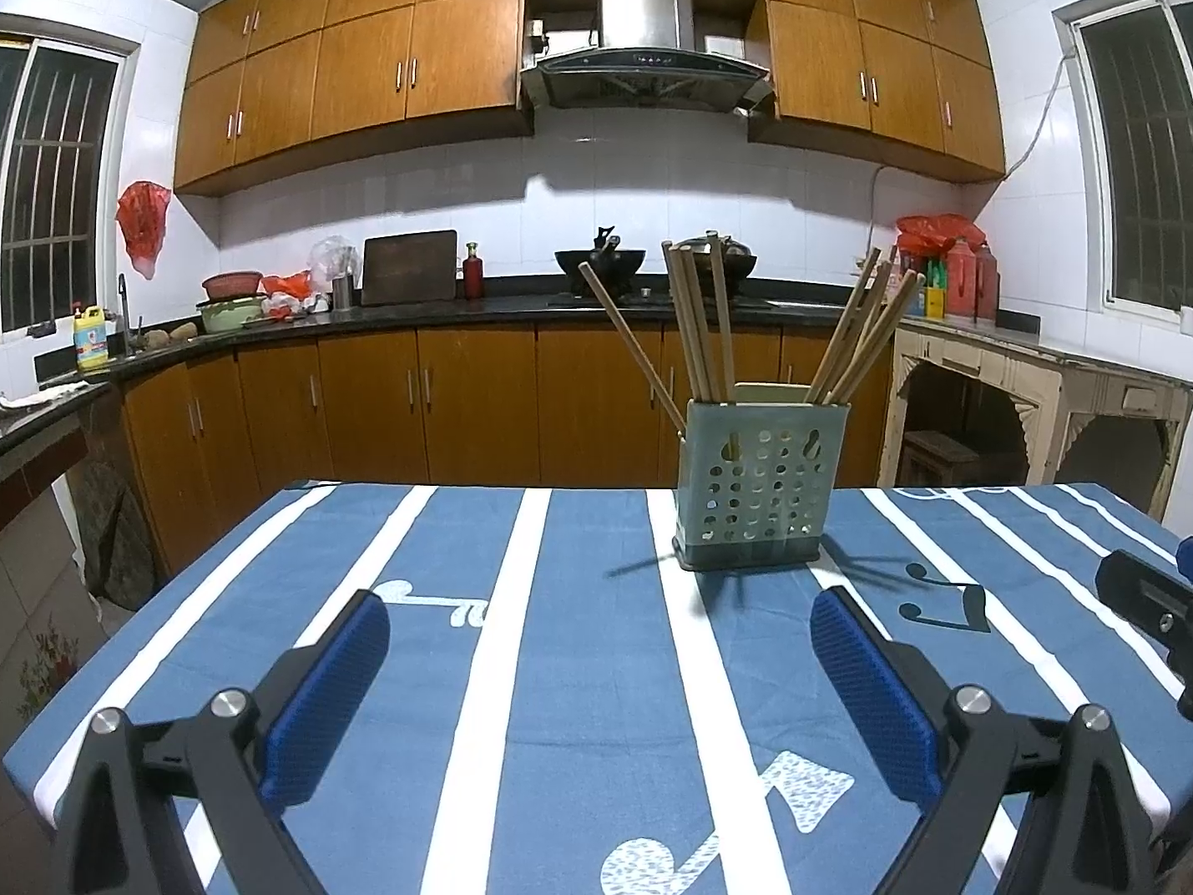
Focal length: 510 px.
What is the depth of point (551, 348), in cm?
150.0
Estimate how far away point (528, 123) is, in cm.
166.1
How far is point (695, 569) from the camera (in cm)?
40.9
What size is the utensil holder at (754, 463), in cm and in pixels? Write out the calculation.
True size ≈ 15.3 cm
Edges: (753, 566), (767, 385)
Size in pixels = sqrt((767 - 753)^2 + (566 - 385)^2) = 182 px
